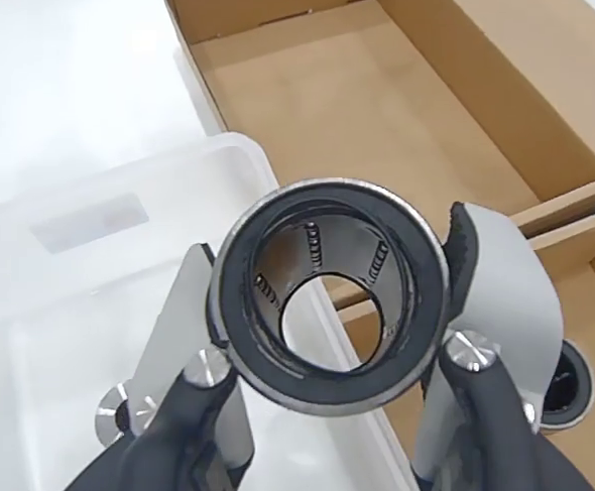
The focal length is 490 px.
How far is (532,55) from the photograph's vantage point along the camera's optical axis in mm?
369

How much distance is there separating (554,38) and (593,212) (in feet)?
0.713

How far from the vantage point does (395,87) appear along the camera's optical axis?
1.400 feet

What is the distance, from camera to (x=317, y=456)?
28.5cm

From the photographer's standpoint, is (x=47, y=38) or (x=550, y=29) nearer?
(x=550, y=29)

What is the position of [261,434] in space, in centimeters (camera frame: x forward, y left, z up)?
(29.5, 2.2, -11.4)

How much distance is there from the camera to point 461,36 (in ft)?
1.270

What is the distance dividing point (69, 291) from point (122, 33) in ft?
0.897

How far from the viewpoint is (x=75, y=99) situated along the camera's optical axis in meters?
0.440

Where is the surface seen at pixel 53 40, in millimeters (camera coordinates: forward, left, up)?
(479, 232, 195)

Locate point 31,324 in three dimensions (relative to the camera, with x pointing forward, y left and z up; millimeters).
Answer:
(337, 176, -52)

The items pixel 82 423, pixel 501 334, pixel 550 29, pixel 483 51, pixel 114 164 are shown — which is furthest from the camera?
pixel 550 29

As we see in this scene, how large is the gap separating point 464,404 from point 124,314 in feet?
0.972

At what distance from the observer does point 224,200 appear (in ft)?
1.054

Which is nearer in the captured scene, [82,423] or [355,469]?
[355,469]

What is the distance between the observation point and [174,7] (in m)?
0.426

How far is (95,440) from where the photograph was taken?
0.983ft

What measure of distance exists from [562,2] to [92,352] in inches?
22.86

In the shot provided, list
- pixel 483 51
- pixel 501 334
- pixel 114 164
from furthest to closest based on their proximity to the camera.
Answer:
pixel 114 164 > pixel 483 51 > pixel 501 334

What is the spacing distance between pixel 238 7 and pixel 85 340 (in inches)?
12.52

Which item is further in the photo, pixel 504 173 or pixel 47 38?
pixel 47 38

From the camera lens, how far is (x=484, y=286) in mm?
95

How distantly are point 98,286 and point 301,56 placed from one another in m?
0.267
